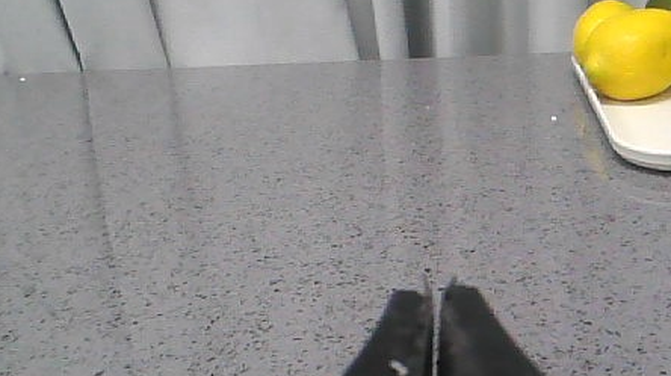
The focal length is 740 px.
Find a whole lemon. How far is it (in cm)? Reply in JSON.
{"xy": [638, 50], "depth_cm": 49.9}
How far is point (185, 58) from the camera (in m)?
0.743
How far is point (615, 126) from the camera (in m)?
0.481
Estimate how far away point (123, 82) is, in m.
0.698
